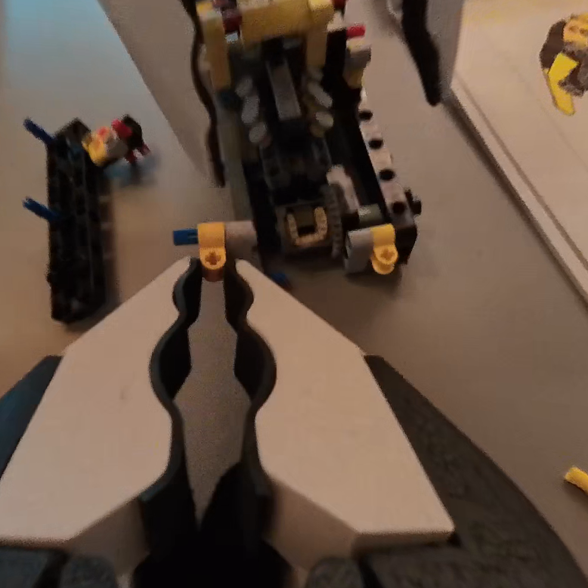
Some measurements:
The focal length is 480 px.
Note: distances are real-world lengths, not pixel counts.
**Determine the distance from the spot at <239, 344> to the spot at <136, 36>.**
9 cm

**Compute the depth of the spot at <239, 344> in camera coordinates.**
11 cm

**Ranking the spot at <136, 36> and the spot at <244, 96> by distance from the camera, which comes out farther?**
the spot at <244, 96>

